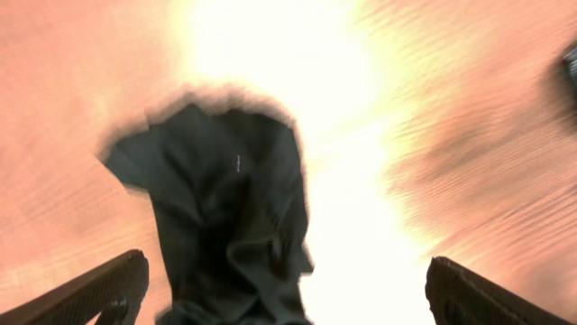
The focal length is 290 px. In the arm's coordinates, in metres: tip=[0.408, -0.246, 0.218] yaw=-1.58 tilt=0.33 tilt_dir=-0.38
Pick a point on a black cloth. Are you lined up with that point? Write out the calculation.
Black cloth: at (213, 162)
Spot straight below the gripper: (263, 165)
Offset right in the image ~ -0.050 m
Offset up in the image ~ 0.004 m
Image right, in the arm's axes = (cos(yaw), sin(yaw)) = (cos(-1.58), sin(-1.58)) = (-0.009, -1.000)
Image up, in the arm's axes = (-sin(yaw), cos(yaw)) = (1.000, -0.009)
Move = offset right * image right + offset up * image up = -0.050 * (-0.009, -1.000) + 0.004 * (1.000, -0.009) = (0.004, 0.050) m
New position = tip + move = (0.408, -0.246) + (0.004, 0.050) = (0.412, -0.196) m
Length of the move = sqrt(0.004**2 + 0.050**2) = 0.050 m
Lined up (within 0.02 m)? 0.050 >= 0.02, so no
